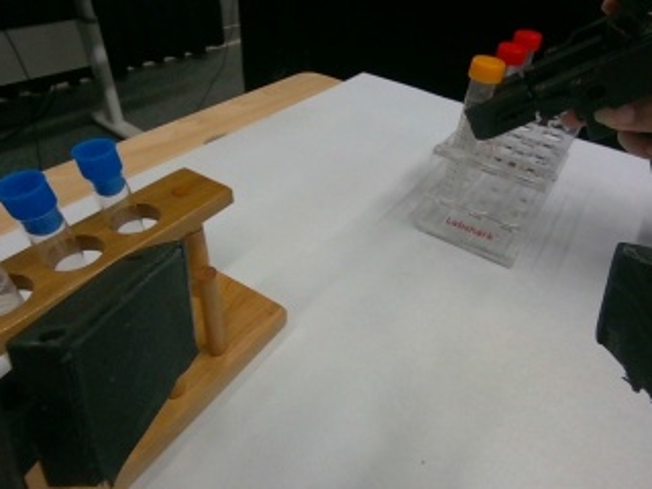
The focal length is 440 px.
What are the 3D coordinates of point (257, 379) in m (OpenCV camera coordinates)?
(-0.037, 0.074, 0.243)

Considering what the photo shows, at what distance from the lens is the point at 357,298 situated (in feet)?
0.956

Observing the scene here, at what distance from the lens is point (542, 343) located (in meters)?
0.267

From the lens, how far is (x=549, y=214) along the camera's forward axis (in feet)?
1.230

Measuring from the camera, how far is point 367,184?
0.401 meters

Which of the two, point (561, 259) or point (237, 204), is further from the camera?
point (237, 204)

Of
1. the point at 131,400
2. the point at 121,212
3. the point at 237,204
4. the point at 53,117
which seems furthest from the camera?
the point at 53,117

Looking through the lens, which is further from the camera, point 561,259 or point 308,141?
point 308,141

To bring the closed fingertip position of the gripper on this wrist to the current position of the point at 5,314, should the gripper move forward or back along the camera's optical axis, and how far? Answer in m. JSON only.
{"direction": "forward", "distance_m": 0.050}

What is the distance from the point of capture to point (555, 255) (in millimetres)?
333

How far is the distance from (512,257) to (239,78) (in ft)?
7.181

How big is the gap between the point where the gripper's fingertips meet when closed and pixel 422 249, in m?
0.228

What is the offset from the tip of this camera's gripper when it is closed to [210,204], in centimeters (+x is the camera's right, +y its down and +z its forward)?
(-7.3, -2.7, 11.0)

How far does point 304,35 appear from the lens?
4.748 ft

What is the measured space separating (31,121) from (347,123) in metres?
1.760

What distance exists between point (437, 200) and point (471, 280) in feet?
0.217

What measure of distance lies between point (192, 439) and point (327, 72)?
142.9cm

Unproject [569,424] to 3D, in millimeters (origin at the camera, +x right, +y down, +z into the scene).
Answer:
(129, 96, 226)

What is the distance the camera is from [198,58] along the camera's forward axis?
8.079 ft

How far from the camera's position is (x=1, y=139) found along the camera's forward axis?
5.466 feet

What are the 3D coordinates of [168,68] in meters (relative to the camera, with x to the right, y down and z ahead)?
(-0.804, -0.903, 2.313)

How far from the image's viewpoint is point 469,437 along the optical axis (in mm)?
220

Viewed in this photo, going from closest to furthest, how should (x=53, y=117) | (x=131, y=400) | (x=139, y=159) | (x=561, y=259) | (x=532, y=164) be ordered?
(x=131, y=400) → (x=532, y=164) → (x=561, y=259) → (x=139, y=159) → (x=53, y=117)

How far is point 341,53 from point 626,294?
1.440 m

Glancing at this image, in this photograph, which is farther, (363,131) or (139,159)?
(363,131)

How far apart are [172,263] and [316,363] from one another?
0.183 metres

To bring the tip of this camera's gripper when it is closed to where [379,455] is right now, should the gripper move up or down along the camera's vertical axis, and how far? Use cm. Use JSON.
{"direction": "down", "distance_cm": 9.5}
